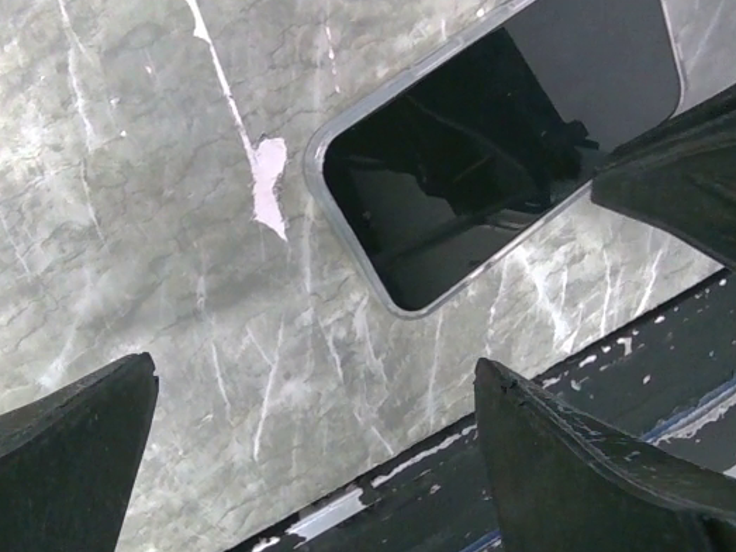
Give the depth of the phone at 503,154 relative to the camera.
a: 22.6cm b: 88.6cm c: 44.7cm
a
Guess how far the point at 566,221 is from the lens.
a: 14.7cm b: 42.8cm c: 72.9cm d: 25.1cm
d
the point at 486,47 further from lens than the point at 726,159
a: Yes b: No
a
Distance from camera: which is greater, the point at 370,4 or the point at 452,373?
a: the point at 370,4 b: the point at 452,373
b
